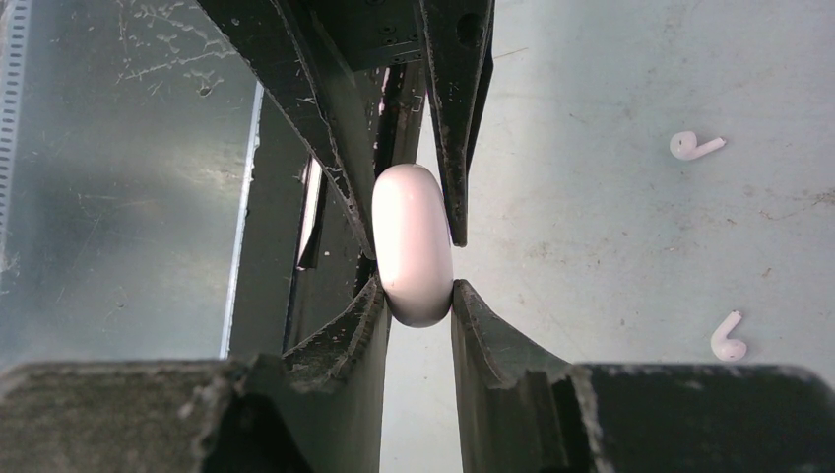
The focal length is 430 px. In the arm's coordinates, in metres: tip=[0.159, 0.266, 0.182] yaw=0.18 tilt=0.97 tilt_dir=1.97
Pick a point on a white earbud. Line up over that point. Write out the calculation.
White earbud: pixel (685, 150)
Going straight down, the gripper lands at: (419, 288)
Gap right in the picture ≈ 0.125 m
Gap up in the picture ≈ 0.079 m
Picture right, in the arm's axes = (cos(yaw), sin(yaw)) = (cos(0.18), sin(0.18)) = (0.984, 0.179)
Picture up, in the arm's axes = (-sin(yaw), cos(yaw)) = (-0.179, 0.984)
Move = gap right × picture right + gap up × picture up = 0.125 × (0.984, 0.179) + 0.079 × (-0.179, 0.984) = (0.109, 0.100) m
Goal = tip + move = (0.159, 0.266) + (0.109, 0.100) = (0.268, 0.366) m
Distance to move = √(0.109² + 0.100²) = 0.148 m
Already lined up (within 0.02 m)? 0.148 ≥ 0.02, so no
